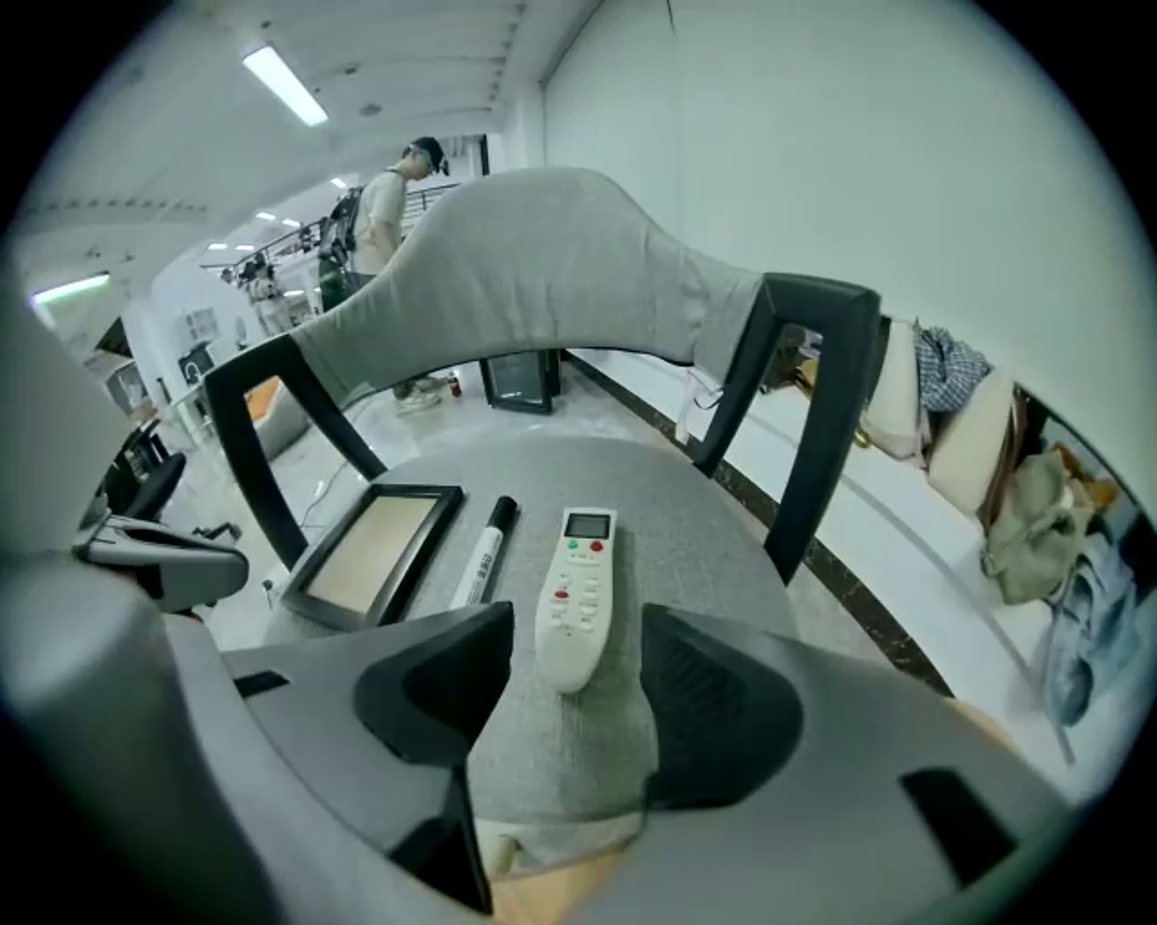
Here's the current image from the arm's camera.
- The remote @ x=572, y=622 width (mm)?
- 41 millimetres
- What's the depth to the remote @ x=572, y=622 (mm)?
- 136 millimetres
